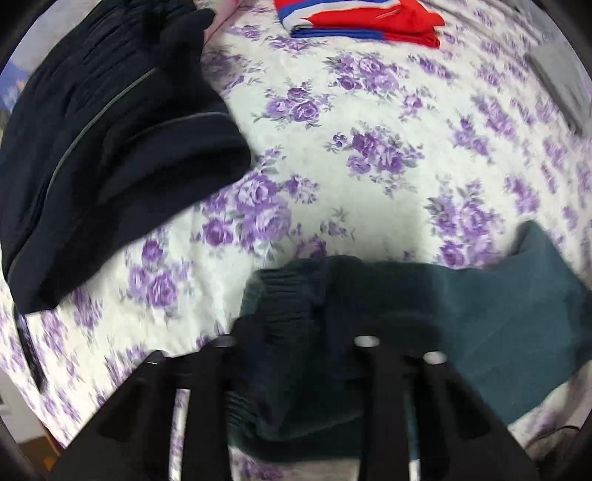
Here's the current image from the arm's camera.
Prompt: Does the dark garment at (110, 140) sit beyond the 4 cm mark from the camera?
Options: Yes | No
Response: Yes

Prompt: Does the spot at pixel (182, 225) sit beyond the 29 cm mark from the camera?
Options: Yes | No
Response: No

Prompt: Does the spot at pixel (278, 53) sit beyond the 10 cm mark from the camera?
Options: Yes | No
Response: Yes

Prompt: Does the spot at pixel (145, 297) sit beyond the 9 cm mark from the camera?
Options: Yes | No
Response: Yes

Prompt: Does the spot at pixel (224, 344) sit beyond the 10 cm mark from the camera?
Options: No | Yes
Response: No

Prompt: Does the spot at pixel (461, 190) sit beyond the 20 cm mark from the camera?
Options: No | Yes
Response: No

